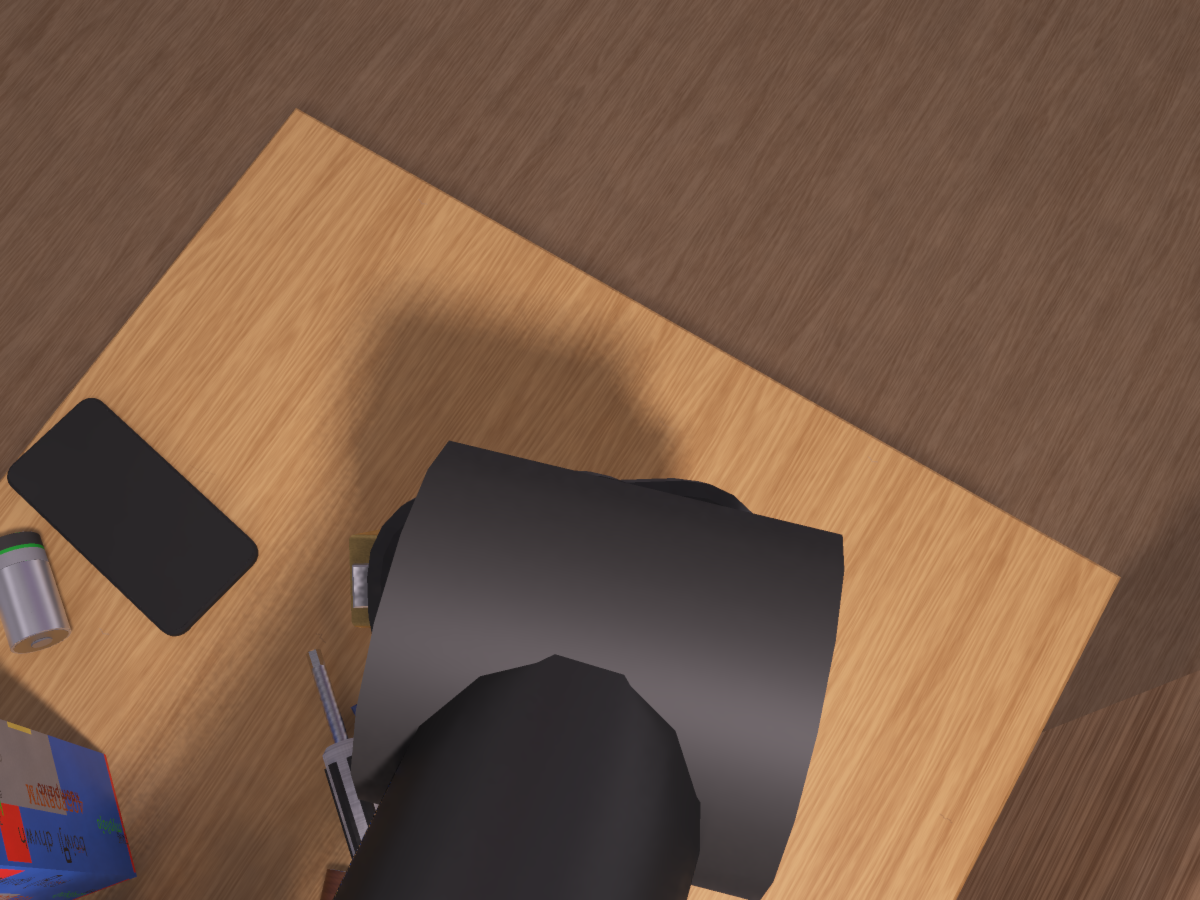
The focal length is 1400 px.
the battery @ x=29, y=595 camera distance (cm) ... 77.4
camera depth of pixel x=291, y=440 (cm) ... 83.8
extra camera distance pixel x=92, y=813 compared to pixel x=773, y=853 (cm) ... 50.3
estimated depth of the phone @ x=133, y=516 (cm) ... 81.3
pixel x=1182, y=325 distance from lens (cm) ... 190.5
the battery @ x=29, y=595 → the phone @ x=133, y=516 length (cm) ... 7.3
